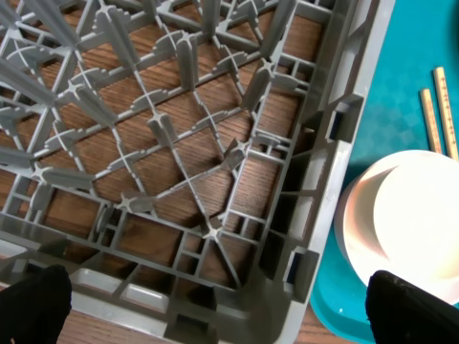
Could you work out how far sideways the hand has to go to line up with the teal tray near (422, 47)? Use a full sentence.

The side-to-side move that centers the gripper on the teal tray near (422, 47) is 192 millimetres to the right.

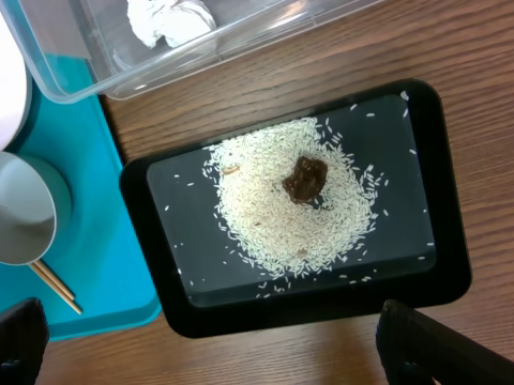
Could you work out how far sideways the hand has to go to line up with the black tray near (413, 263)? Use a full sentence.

The side-to-side move that centers the gripper on the black tray near (413, 263) is 187 millimetres to the right.

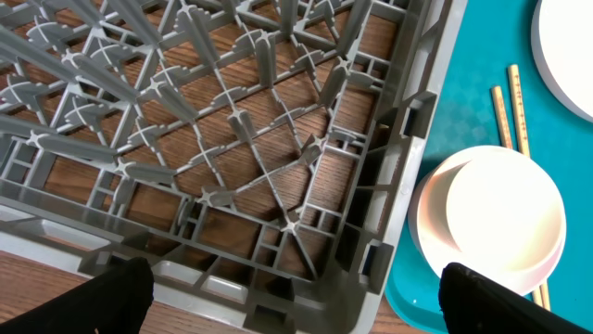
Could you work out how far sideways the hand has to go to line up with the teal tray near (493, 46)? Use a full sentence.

The side-to-side move that centers the gripper on the teal tray near (493, 46) is 192 millimetres to the right.

